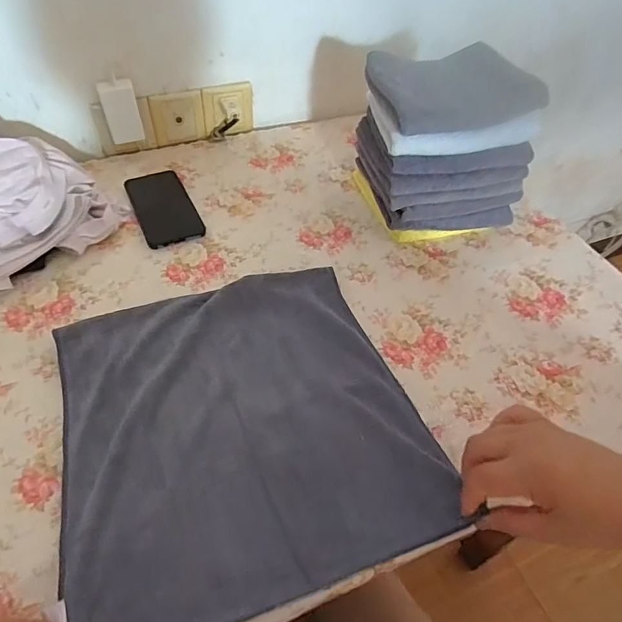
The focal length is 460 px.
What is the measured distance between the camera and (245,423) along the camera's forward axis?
1.436ft

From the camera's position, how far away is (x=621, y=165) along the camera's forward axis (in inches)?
53.60

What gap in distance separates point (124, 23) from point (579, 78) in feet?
3.248

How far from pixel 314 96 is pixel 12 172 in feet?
1.669

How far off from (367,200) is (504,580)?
2.930ft

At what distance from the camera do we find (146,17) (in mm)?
652

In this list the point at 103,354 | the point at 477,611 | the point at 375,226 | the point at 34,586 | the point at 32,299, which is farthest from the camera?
the point at 477,611

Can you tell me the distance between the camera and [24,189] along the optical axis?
0.539 m

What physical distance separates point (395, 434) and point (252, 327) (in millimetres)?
189

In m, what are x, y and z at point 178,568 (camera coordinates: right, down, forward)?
(-0.104, 0.201, 0.358)

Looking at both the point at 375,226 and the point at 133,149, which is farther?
the point at 133,149

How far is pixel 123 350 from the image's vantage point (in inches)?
18.96

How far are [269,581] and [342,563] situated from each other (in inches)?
2.29

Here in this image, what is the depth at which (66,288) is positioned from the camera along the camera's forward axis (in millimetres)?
540

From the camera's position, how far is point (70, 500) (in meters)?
0.383

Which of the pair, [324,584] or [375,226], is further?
[375,226]

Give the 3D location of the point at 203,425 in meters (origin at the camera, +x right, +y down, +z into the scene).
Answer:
(-0.102, 0.108, 0.434)

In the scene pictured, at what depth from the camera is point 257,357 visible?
1.595 ft

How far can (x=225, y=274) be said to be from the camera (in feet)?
1.888

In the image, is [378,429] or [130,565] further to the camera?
[378,429]

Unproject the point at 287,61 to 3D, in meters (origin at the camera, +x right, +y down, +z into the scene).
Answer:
(-0.041, -0.424, 0.774)

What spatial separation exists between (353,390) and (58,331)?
0.318 meters

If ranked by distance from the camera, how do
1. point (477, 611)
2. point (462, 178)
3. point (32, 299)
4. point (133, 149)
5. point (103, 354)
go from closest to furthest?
1. point (103, 354)
2. point (32, 299)
3. point (462, 178)
4. point (133, 149)
5. point (477, 611)
